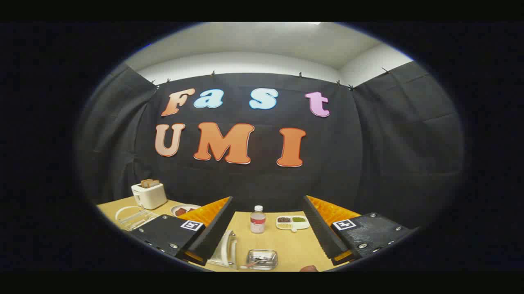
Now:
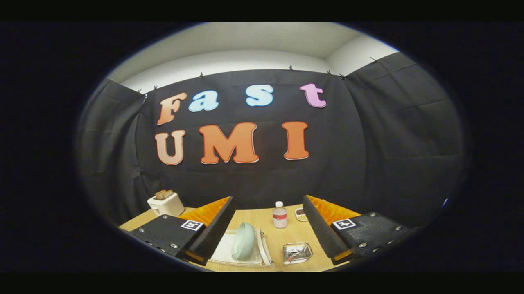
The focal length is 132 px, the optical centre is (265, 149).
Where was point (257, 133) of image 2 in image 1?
[253, 135]
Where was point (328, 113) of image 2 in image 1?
[329, 123]
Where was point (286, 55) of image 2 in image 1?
[298, 61]
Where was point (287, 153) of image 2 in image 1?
[280, 159]
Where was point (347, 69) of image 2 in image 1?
[357, 80]
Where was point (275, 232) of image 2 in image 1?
[249, 236]
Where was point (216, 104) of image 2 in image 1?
[220, 103]
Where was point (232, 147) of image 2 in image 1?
[226, 146]
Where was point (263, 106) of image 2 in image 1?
[264, 110]
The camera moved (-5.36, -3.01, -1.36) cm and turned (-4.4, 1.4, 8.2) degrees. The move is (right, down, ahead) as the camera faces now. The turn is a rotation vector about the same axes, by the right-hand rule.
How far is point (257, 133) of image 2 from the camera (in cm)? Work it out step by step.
In image 1: (253, 135)
Lens distortion: small
With the camera's turn undone = (253, 135) rotated by (4.4, -1.4, -8.2) degrees = (247, 127)
Parallax in x = 247 - 257 = -10 px
Pixels from centre = 247 - 265 = -18 px
Depth = (focal length × move right - pixels from centre × move ahead) / parallax = (132 × (-5.36) - (-18) × (-1.36)) / (-10) = (-707.52 - 24.48) / (-10) = -732 / (-10) = 73.2 cm
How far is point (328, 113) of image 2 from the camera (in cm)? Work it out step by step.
In image 1: (329, 123)
Lens distortion: too large to triangulate
Estimated depth ≈ 78.9 cm
